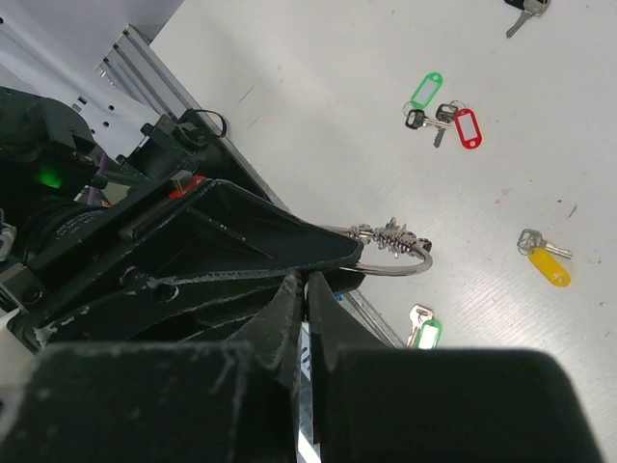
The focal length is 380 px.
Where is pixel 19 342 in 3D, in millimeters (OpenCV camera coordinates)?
(-109, 41, 139)

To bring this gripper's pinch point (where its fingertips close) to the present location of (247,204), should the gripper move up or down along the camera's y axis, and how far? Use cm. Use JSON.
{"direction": "up", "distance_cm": 3.2}

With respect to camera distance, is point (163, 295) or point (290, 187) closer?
point (163, 295)

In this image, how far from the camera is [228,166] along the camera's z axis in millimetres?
531

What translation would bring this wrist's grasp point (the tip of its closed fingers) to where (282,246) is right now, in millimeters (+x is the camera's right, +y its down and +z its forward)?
(-10, -12, 9)

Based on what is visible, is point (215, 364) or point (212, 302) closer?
point (215, 364)

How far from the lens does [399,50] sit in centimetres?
46.8

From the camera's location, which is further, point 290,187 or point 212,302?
point 290,187

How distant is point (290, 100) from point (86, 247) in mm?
418

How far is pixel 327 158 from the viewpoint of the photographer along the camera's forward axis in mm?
493

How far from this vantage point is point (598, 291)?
38.2 cm

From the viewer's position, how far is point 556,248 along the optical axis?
15.55 inches

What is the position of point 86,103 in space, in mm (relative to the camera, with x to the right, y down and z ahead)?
(-231, -135, 383)

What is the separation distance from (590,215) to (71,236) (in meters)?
0.456

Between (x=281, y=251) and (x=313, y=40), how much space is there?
17.57 inches

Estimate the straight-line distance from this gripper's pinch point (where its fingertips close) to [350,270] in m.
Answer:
0.022

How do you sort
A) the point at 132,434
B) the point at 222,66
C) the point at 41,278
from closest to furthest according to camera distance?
the point at 132,434 < the point at 41,278 < the point at 222,66

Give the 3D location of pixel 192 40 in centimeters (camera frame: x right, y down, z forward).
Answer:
(-18.4, -30.4, 58.4)

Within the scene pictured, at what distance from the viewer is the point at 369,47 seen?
48.2 cm

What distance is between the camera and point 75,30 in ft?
1.926

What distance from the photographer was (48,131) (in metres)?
0.218

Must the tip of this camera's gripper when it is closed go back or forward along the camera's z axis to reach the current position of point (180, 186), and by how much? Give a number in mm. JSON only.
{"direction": "forward", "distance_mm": 28}

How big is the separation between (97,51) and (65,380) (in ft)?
2.508

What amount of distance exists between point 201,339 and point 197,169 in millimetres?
324

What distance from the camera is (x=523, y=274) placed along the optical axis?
1.332ft

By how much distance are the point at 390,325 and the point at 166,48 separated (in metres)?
0.546

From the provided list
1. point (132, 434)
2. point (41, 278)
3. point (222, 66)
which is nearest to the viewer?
point (132, 434)
